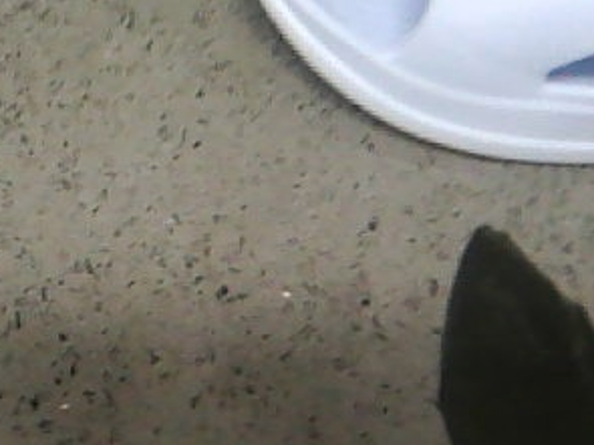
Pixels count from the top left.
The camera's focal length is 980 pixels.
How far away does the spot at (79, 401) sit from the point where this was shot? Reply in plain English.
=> Roughly 22.4cm.
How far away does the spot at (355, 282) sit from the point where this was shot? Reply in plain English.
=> Roughly 24.3cm.
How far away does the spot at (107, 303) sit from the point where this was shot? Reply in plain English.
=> Roughly 23.3cm.
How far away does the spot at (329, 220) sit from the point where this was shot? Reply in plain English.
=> Roughly 24.8cm.
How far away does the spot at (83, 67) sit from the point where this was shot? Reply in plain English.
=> Roughly 25.5cm.
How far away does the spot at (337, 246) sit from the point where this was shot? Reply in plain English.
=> Roughly 24.6cm.
